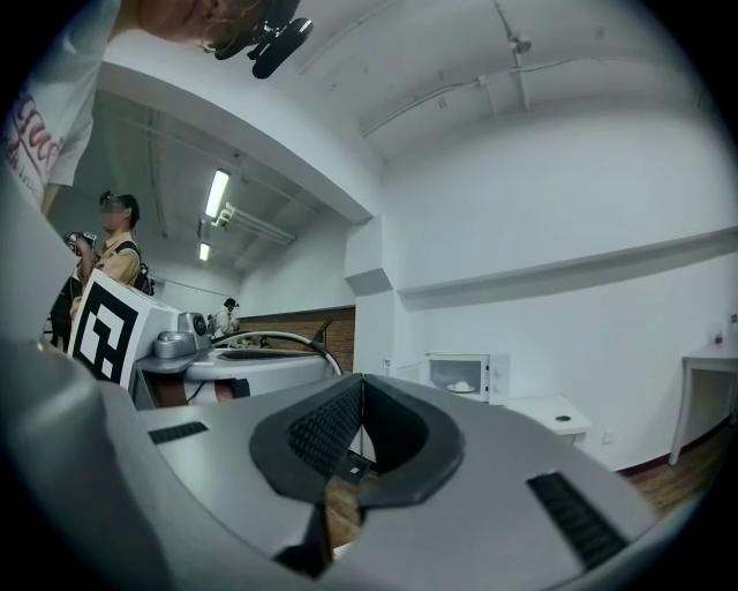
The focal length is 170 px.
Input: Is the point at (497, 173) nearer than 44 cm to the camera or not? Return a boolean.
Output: false
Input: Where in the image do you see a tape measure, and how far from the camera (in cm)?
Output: I can't find the tape measure in this picture.
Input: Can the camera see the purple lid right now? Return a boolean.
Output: false
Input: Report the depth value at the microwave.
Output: 83 cm
